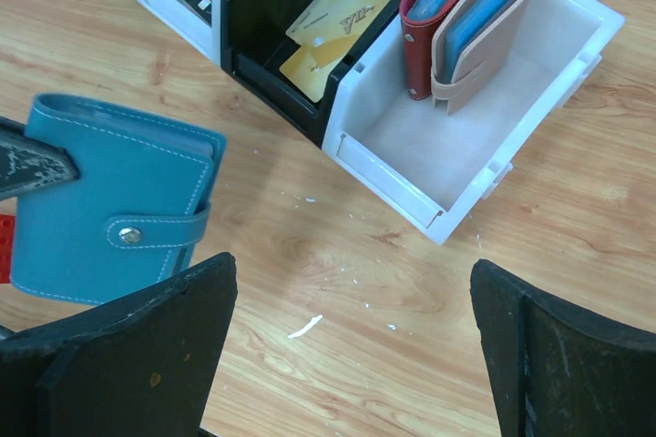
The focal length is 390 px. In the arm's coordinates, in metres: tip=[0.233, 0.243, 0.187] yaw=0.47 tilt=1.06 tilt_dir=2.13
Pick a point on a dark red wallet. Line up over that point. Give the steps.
Dark red wallet: pixel (418, 31)
Where the gripper would land: (397, 274)
Gap right in the picture ~ 0.026 m
Gap up in the picture ~ 0.143 m
Picture right, in the arm's axes = (cos(yaw), sin(yaw)) = (cos(0.47), sin(0.47)) = (0.892, 0.453)
Picture up, in the arm's axes = (-sin(yaw), cos(yaw)) = (-0.453, 0.892)
Move = gap right * picture right + gap up * picture up = 0.026 * (0.892, 0.453) + 0.143 * (-0.453, 0.892) = (-0.042, 0.139) m
New position = tip + move = (0.233, 0.243) + (-0.042, 0.139) = (0.191, 0.382) m
Distance to move = sqrt((-0.042)**2 + 0.139**2) = 0.145 m
Lined up already (within 0.02 m)? 0.145 >= 0.02, so no
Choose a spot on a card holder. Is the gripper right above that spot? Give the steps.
Card holder: pixel (109, 228)
Where the gripper would land: (397, 274)
Gap right in the picture ~ -0.126 m
Gap up in the picture ~ 0.019 m
Picture right, in the arm's axes = (cos(yaw), sin(yaw)) = (cos(0.47), sin(0.47)) = (0.892, 0.453)
Picture up, in the arm's axes = (-sin(yaw), cos(yaw)) = (-0.453, 0.892)
Move = gap right * picture right + gap up * picture up = -0.126 * (0.892, 0.453) + 0.019 * (-0.453, 0.892) = (-0.121, -0.040) m
New position = tip + move = (0.233, 0.243) + (-0.121, -0.040) = (0.112, 0.203) m
Distance to move = sqrt((-0.121)**2 + (-0.040)**2) = 0.127 m
Lined up (within 0.02 m)? 0.127 >= 0.02, so no
